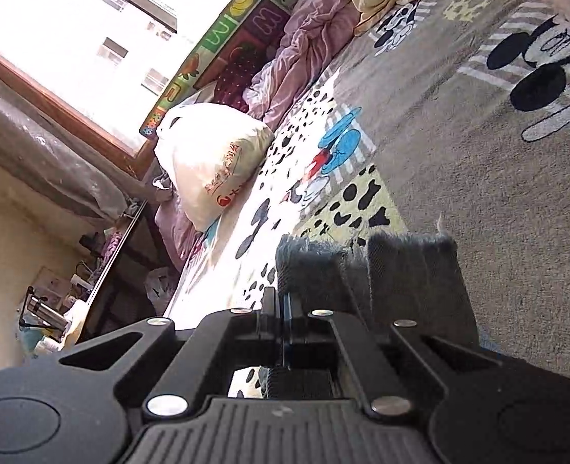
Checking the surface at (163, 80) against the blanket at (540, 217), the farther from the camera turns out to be the surface at (163, 80).
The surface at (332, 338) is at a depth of 0.092 m.
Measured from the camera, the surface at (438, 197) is 0.345 m away.
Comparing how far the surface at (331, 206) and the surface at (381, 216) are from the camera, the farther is the surface at (331, 206).
